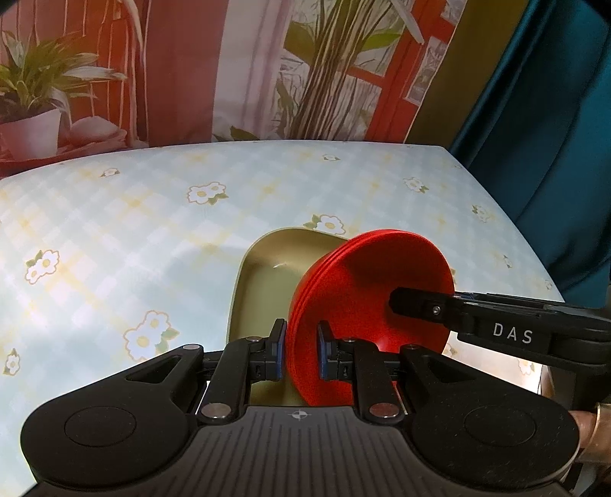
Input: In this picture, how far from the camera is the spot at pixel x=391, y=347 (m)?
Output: 0.183 m
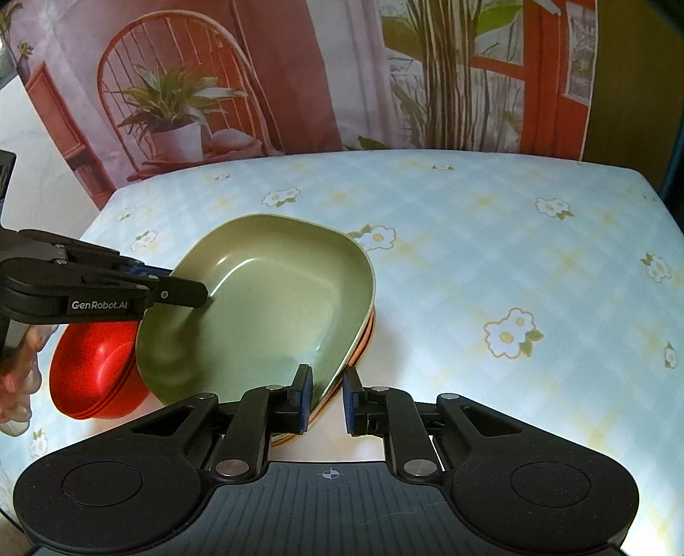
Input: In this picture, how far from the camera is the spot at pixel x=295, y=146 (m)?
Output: 0.525 m
